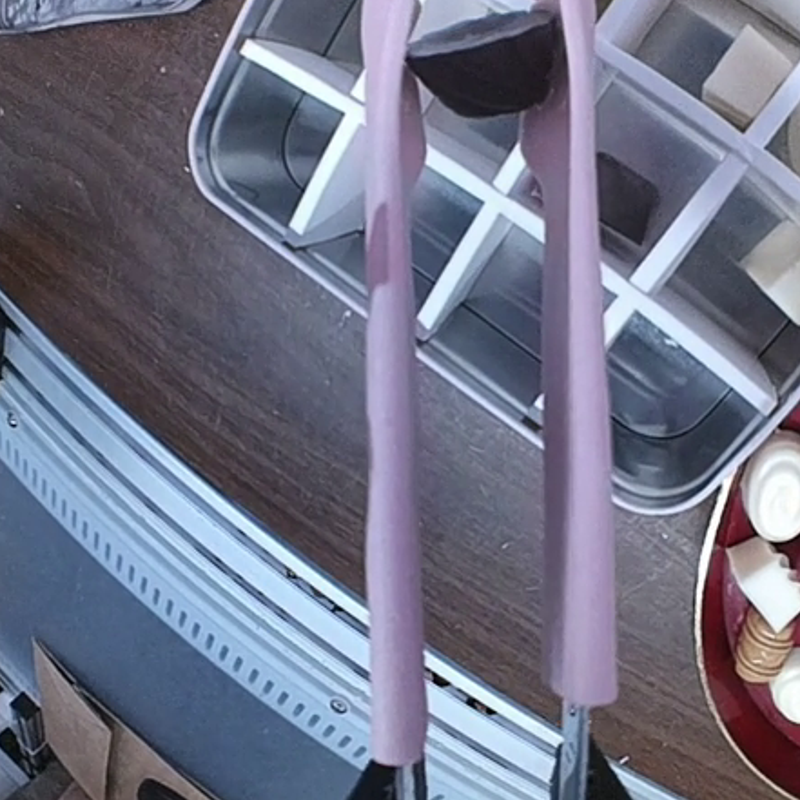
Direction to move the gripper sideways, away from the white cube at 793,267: left.
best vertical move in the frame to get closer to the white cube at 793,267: up
